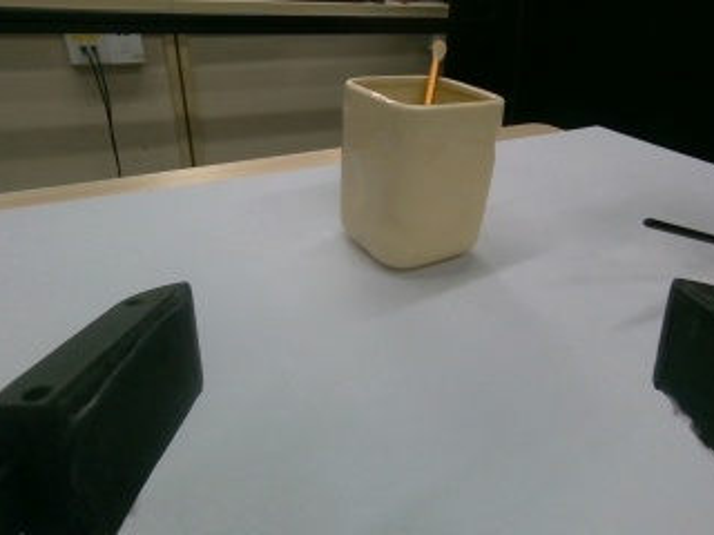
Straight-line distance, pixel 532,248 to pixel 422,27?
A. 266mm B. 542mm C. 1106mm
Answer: C.
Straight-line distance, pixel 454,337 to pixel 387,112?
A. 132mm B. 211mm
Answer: A.
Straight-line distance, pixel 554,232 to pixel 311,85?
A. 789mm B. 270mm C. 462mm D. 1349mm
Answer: D.
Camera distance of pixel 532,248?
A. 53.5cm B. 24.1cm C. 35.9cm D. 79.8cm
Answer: C.
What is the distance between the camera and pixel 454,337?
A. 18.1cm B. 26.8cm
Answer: B.
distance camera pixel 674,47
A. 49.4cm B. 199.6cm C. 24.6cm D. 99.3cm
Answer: D.
